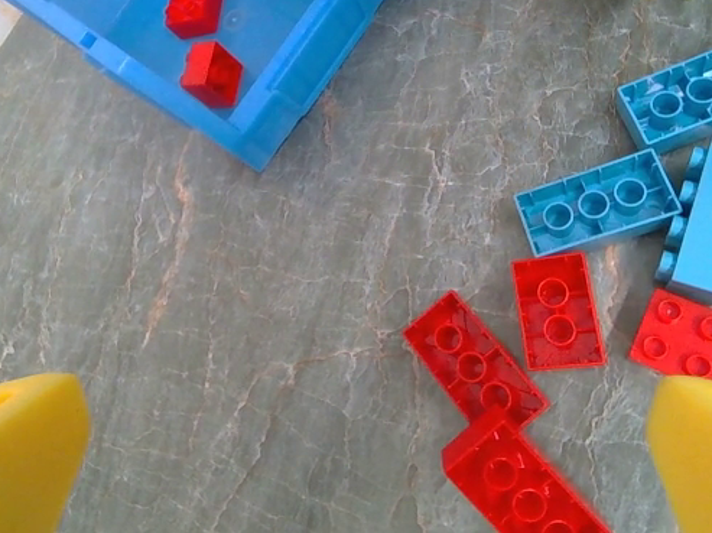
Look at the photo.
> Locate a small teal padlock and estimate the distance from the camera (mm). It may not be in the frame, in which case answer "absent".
absent
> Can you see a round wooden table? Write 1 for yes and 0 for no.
0
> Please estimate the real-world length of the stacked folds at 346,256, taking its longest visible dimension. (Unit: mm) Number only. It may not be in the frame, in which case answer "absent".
absent
